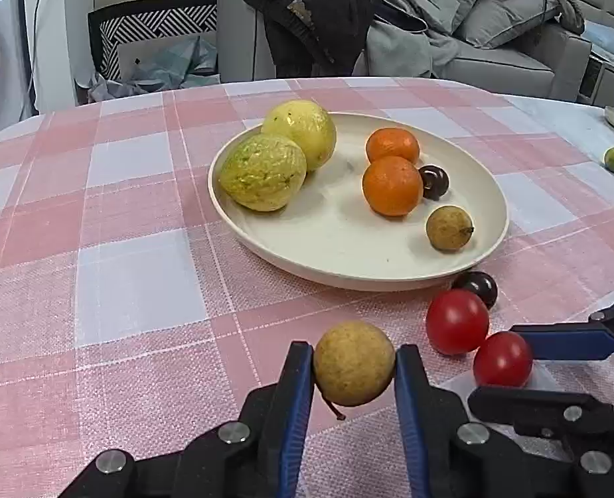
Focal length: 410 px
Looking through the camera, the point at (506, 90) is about 123.4 centimeters away.
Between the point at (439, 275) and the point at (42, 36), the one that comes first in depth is the point at (439, 275).
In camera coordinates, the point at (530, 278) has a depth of 23.3 centimeters.
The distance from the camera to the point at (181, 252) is 23.9 centimeters.
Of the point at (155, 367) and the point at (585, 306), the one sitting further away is the point at (585, 306).
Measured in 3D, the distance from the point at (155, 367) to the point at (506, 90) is 143.9 centimeters.
